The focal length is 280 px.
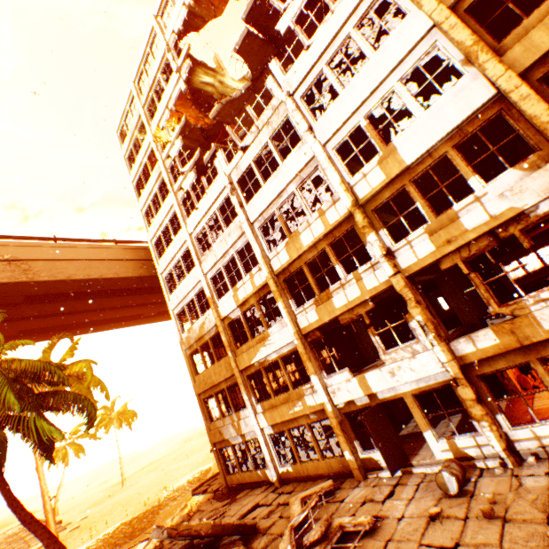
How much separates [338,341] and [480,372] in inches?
374

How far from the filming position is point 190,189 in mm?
18246

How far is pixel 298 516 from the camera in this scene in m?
8.62

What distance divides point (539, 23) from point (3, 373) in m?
20.0

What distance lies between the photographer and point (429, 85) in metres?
11.0

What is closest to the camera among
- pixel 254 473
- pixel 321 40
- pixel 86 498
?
pixel 321 40

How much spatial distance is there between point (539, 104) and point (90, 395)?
98.0 feet

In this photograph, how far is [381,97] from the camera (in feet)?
31.7

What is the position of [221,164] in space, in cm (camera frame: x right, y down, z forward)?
(-294, -609, 1581)

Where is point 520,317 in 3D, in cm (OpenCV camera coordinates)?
(637, 113, 731)

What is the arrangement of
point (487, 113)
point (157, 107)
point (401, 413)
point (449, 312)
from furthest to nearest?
point (449, 312), point (157, 107), point (401, 413), point (487, 113)

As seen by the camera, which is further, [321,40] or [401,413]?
[401,413]

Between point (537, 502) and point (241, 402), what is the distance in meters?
25.9

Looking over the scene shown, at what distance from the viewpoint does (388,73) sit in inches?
369

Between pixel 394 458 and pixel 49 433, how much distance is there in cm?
1215

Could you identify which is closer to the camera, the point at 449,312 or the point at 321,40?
the point at 321,40

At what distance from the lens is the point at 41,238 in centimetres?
2022

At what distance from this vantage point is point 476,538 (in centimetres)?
570

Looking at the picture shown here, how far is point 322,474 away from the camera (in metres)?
12.0

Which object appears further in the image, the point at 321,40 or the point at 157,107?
the point at 157,107

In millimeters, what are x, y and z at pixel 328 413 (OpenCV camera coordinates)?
(2165, 5564, 11271)

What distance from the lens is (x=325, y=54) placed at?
1107 centimetres

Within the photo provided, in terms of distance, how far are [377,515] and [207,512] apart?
36.9 feet
